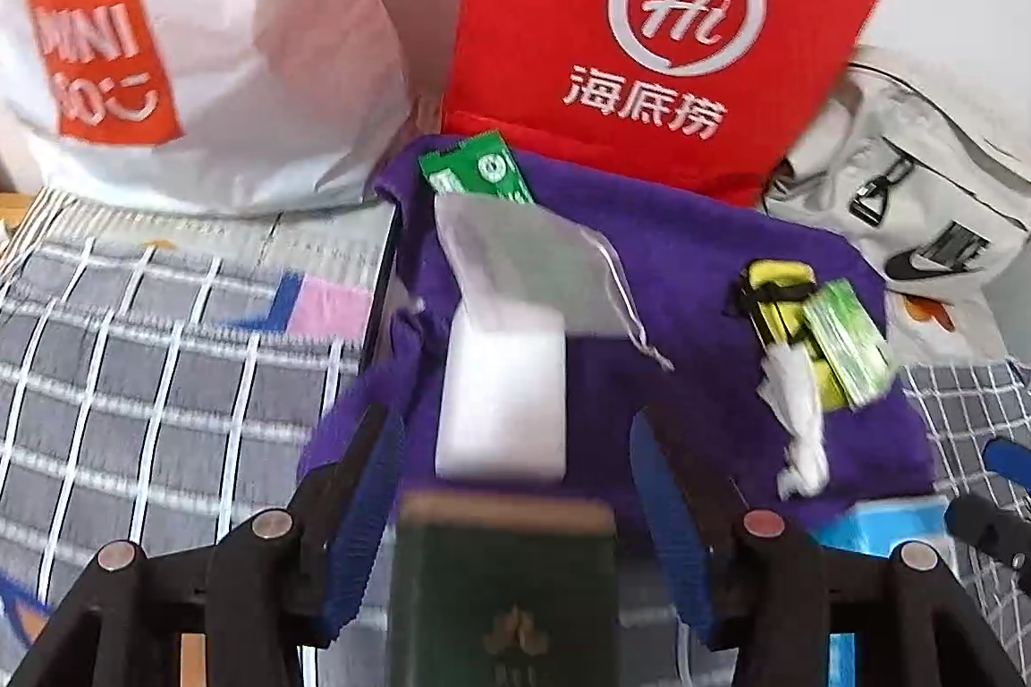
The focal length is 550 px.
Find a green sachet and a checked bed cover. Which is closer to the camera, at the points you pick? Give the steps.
Green sachet: pixel (477, 173), depth ≈ 31.5 cm
Checked bed cover: pixel (106, 374), depth ≈ 21.5 cm
Comparison: 21.5 < 31.5
Answer: checked bed cover
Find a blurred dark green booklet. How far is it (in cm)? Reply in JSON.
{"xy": [504, 651], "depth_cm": 14.7}
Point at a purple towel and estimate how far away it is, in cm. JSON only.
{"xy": [670, 284], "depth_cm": 33.8}
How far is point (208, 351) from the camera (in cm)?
24.1
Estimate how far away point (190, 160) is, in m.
0.226
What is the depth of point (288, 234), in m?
0.294
